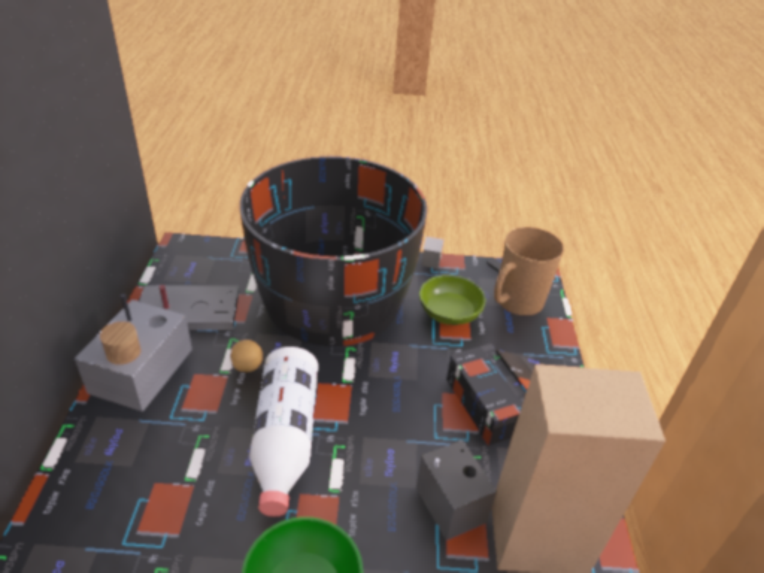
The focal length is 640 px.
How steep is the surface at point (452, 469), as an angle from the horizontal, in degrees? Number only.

0

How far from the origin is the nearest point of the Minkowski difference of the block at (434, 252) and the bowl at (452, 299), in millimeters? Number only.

56

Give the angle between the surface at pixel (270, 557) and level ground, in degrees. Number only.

51

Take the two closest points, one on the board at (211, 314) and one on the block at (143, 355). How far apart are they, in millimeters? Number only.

9

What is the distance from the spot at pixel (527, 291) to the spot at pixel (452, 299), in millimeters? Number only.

116

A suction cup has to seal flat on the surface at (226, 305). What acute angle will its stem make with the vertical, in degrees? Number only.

1

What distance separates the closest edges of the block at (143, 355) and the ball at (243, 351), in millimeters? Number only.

65

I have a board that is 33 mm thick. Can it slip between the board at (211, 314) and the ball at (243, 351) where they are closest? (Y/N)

Y

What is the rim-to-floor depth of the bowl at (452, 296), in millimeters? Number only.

24

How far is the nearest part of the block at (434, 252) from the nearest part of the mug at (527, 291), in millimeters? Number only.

103

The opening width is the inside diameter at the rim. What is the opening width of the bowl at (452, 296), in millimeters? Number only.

96

